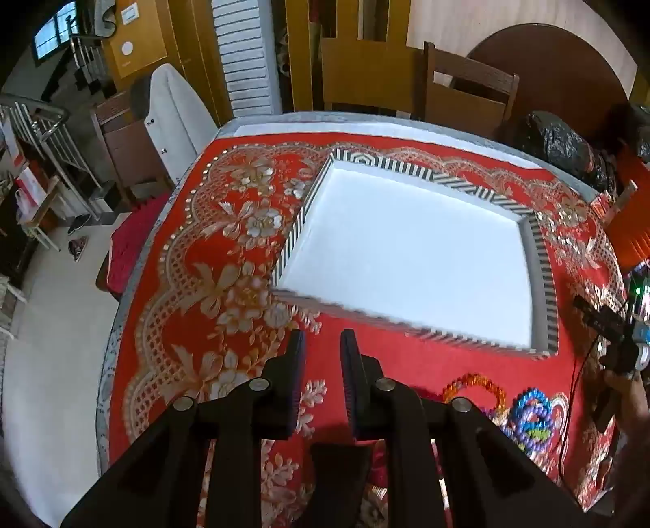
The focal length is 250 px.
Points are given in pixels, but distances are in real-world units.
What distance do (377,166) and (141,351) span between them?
1.302ft

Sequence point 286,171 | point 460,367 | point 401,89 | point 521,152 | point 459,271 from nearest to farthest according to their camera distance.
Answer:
point 460,367, point 459,271, point 286,171, point 521,152, point 401,89

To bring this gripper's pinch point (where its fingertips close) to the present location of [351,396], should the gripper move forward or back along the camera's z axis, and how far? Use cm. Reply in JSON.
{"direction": "back", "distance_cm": 5.2}

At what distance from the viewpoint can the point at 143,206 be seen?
2.656ft

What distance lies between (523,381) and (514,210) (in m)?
0.244

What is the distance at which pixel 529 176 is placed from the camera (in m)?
0.387

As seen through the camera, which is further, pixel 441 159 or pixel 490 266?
pixel 441 159

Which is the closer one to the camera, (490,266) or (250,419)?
(250,419)

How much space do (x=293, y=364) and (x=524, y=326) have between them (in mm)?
294

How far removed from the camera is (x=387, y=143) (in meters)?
0.401

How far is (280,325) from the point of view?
0.243m

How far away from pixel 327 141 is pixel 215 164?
20.2cm

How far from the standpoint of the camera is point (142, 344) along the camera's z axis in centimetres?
22.7

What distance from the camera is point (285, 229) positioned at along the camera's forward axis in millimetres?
302

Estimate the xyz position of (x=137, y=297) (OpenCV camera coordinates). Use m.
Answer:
(-0.243, 0.033, 0.255)

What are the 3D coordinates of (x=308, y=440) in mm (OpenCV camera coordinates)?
(-16, 151, 188)

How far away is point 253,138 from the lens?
416mm

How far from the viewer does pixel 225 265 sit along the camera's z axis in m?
0.277

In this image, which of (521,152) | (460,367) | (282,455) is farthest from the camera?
(521,152)

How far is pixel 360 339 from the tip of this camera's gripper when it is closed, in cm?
11.4

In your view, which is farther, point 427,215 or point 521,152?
point 521,152

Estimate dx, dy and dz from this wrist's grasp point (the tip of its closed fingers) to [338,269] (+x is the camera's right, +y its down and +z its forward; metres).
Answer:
(0.014, -0.038, 0.140)

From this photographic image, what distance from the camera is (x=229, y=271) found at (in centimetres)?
27.4

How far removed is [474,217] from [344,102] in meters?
0.745

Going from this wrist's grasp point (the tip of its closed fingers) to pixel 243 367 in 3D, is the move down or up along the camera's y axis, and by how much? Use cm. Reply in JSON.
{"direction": "down", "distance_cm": 5.7}

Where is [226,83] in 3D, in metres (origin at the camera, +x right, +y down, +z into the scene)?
(-0.410, -0.781, 0.753)

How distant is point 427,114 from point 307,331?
2.731 ft
